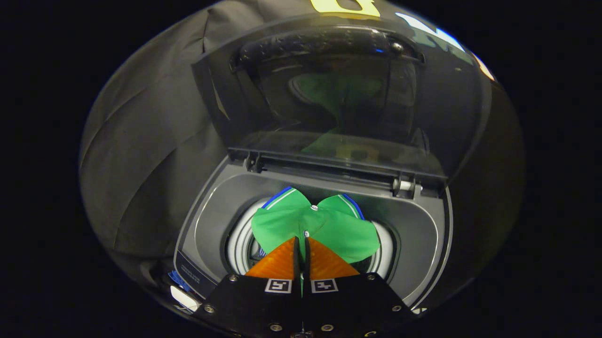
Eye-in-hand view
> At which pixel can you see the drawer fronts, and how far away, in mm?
I can't tell, because I don't see any drawer fronts.
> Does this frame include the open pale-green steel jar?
No.
> How far from the camera would you say the lid at (329,103) is? A rough figure will do.
~149 mm.
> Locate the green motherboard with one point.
I can't see the green motherboard here.
